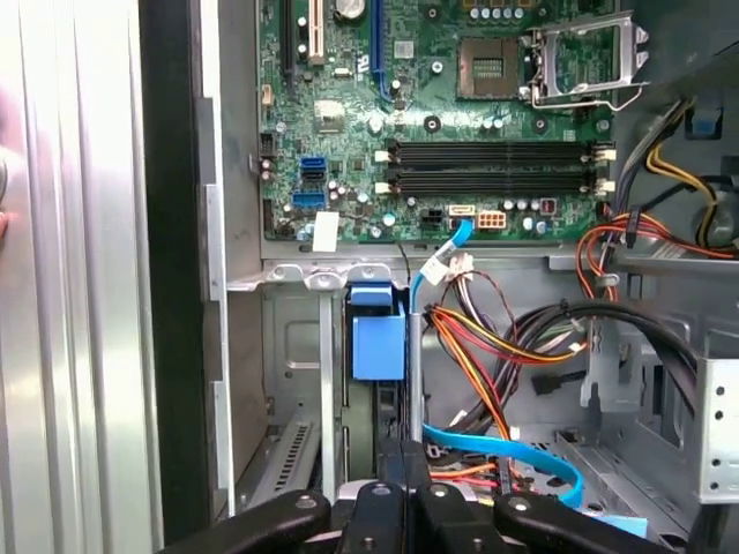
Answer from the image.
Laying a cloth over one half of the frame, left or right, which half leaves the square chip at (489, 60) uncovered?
Left.
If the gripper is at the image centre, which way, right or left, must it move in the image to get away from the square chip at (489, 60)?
Left.
